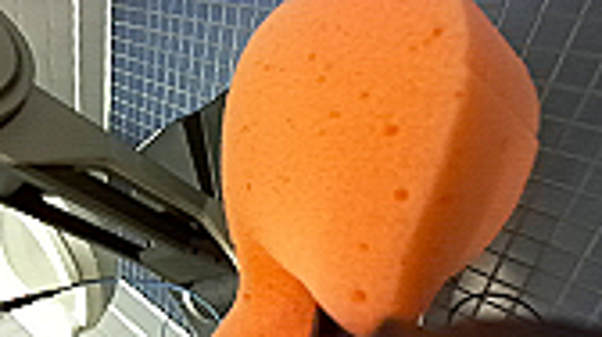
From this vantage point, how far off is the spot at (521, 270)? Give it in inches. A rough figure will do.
about 23 inches
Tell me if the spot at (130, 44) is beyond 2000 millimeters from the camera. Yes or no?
no
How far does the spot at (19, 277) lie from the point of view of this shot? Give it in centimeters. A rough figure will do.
about 76 centimeters
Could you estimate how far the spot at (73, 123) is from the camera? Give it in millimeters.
about 304 millimeters
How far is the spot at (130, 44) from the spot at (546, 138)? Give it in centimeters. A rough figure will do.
about 116 centimeters
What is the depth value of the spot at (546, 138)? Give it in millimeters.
about 537 millimeters
